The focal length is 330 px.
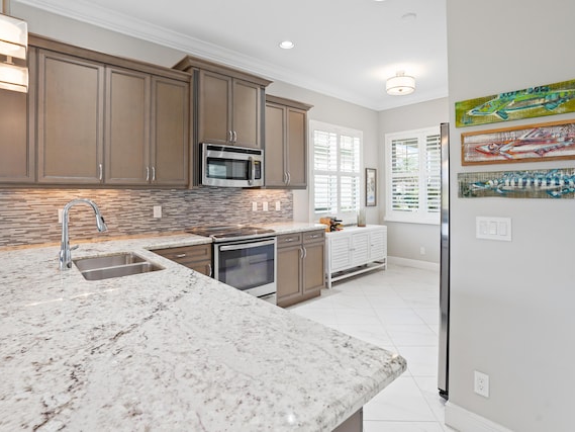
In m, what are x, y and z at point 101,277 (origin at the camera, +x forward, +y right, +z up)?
(1.97, -1.12, -0.37)

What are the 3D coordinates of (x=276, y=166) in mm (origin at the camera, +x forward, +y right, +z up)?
(4064, -137, 617)

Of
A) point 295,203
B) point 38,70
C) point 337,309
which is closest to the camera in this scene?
point 38,70

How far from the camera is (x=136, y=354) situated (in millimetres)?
787

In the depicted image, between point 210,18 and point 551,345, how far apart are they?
11.9 ft

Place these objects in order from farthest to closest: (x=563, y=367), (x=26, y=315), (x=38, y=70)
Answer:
1. (x=38, y=70)
2. (x=563, y=367)
3. (x=26, y=315)

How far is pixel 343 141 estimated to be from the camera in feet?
17.9

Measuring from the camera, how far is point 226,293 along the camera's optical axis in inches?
50.6

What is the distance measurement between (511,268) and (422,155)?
14.2 feet

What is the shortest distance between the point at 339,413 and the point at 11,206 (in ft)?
10.2

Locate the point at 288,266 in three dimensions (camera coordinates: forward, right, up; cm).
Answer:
(376, 1, -58)

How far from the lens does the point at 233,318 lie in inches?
40.2

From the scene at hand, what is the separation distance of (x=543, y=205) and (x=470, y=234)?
14.4 inches

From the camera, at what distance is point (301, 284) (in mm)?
3923

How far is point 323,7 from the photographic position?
301 cm

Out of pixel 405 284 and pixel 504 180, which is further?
pixel 405 284

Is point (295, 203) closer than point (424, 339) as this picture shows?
No

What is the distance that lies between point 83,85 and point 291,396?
298 cm

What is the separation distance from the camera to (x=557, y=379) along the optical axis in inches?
60.5

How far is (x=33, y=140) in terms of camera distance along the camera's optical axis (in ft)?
8.04

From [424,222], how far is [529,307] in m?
4.14

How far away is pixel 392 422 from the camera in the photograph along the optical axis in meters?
1.96
